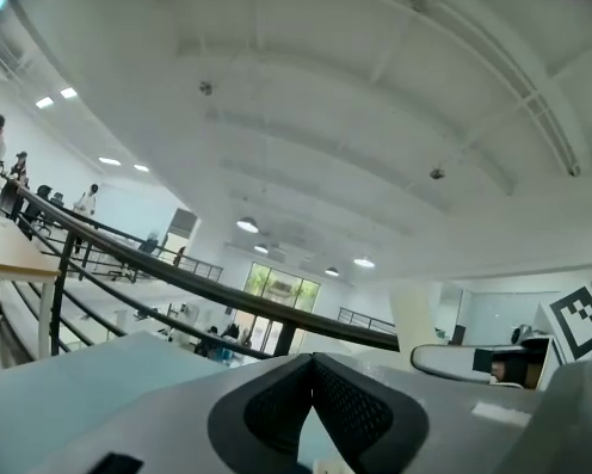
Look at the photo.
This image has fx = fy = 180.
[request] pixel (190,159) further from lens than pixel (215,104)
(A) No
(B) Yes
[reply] (B) Yes
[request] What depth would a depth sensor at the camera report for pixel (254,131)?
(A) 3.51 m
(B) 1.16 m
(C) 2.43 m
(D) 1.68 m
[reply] (A) 3.51 m
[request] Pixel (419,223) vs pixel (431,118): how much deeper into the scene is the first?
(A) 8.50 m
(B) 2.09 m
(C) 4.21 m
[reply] (B) 2.09 m
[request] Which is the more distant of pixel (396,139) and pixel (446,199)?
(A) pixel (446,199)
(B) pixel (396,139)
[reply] (A) pixel (446,199)
